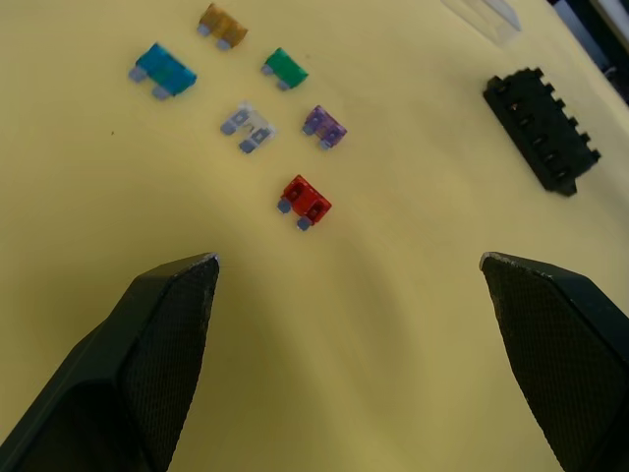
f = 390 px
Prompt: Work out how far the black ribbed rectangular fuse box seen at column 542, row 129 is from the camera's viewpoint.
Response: It's 276 mm away.

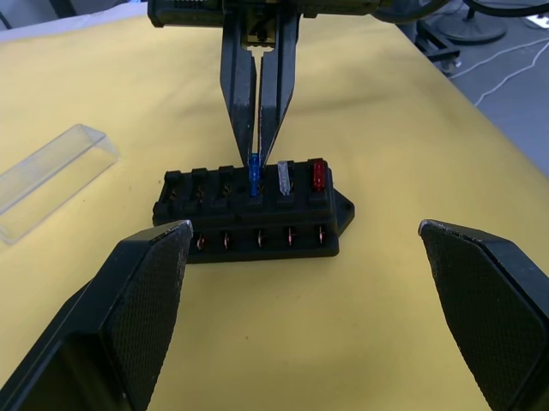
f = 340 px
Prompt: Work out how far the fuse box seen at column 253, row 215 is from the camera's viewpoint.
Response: It's 151 mm away.

